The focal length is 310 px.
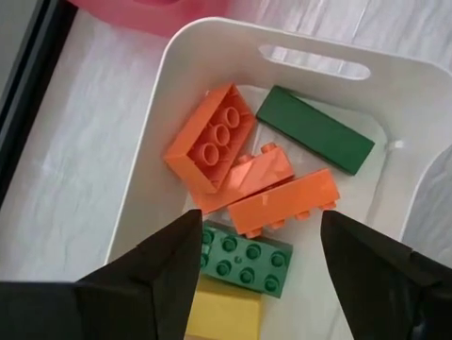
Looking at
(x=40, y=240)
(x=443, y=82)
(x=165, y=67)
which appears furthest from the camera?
(x=40, y=240)

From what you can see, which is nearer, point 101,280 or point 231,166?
point 101,280

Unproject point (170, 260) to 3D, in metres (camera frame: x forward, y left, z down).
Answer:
(0.070, 0.013, 0.021)

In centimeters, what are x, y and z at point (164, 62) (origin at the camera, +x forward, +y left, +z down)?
(15.1, 3.1, -5.3)

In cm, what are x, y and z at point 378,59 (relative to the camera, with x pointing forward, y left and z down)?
(13.5, -6.8, -4.9)

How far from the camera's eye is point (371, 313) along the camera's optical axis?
73 millimetres

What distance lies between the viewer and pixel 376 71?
14.5 cm

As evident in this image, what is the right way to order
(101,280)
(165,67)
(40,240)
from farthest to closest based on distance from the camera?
(40,240) > (165,67) > (101,280)

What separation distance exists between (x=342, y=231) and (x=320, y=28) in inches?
6.98

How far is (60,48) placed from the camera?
0.259 meters

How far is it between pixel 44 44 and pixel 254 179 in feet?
0.683

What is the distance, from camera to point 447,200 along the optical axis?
19.5 centimetres

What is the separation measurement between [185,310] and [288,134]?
142mm

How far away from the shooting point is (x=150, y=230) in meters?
0.194

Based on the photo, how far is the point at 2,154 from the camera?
10.06 inches

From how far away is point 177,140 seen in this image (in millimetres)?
185

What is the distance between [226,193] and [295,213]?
0.044 metres

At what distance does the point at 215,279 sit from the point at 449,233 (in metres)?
0.156

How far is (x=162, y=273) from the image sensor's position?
0.214ft

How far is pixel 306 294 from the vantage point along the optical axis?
21.0cm

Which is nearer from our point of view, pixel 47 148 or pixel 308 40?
pixel 308 40

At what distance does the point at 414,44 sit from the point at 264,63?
109 millimetres
